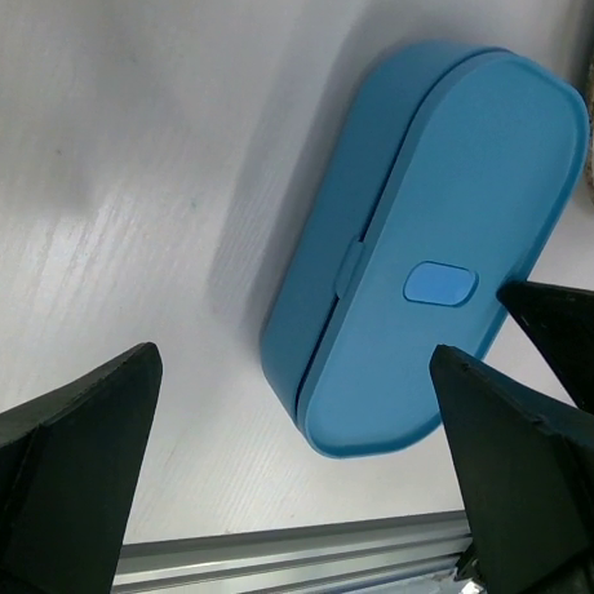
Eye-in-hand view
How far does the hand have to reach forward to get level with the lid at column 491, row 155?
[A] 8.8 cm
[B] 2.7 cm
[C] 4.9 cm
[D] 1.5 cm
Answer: [A] 8.8 cm
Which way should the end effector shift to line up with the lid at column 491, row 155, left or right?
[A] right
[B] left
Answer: [A] right
